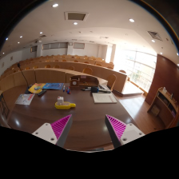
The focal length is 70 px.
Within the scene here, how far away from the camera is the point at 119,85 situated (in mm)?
2750

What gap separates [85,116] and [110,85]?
80.43 inches

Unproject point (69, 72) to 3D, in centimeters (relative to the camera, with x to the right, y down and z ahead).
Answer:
(-66.1, -54.5, 214.8)

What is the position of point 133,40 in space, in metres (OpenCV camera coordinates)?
(1.971, -2.217, 2.060)

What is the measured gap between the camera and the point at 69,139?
32.3cm

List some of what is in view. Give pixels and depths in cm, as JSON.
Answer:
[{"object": "dark brown table", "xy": [88, 113], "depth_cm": 54.6}, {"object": "wooden chair", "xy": [111, 81], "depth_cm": 234.7}]

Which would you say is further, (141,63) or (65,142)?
(141,63)

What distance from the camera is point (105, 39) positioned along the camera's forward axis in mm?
3612

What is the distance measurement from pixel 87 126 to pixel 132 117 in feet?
6.437

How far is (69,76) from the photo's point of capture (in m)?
2.095

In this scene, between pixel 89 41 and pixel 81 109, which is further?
pixel 89 41

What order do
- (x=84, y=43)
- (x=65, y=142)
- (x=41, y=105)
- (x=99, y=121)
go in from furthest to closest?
1. (x=84, y=43)
2. (x=41, y=105)
3. (x=99, y=121)
4. (x=65, y=142)

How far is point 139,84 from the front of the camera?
12.235 feet

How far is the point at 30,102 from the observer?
1.658 ft

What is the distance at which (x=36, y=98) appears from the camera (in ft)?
1.912

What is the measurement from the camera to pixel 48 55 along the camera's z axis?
226.55 inches

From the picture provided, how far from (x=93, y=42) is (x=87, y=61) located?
9.464 ft

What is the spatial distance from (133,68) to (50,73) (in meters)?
5.035
